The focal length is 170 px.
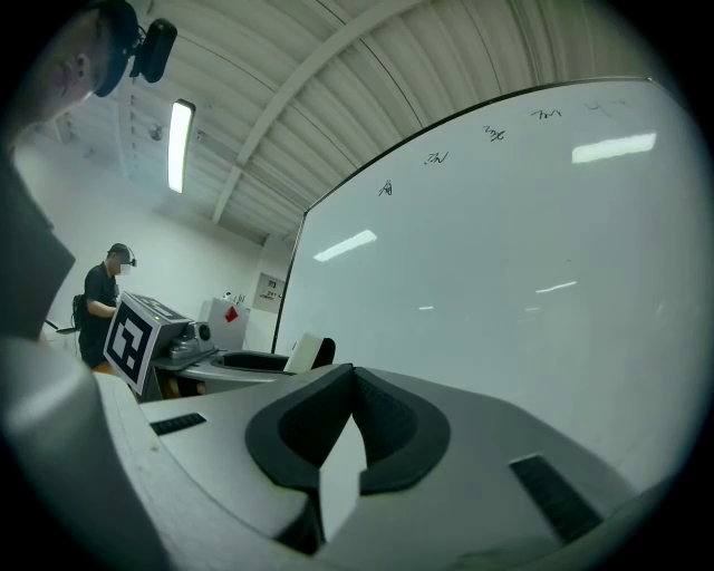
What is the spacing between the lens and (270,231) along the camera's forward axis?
268.0 cm

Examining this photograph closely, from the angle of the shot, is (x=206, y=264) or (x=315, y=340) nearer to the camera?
(x=315, y=340)

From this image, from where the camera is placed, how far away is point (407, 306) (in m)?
0.21

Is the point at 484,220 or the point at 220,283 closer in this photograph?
the point at 484,220

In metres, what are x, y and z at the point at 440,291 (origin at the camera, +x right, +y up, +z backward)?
(0.098, -0.009, -0.188)

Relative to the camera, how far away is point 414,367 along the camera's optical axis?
179mm

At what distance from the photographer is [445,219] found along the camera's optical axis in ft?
0.69

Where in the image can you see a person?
(105,292)

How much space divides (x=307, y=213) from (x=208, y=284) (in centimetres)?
258.3

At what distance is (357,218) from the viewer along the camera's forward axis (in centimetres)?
35.1

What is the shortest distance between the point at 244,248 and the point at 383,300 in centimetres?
310.2

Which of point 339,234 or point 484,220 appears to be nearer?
point 484,220

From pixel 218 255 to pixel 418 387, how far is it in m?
3.15

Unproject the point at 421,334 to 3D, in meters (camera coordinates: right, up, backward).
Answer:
(0.075, -0.059, -0.187)

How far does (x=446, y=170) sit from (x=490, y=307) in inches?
9.02

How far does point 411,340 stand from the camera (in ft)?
0.63

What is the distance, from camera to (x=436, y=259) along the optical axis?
0.20 meters

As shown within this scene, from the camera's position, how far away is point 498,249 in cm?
15.3
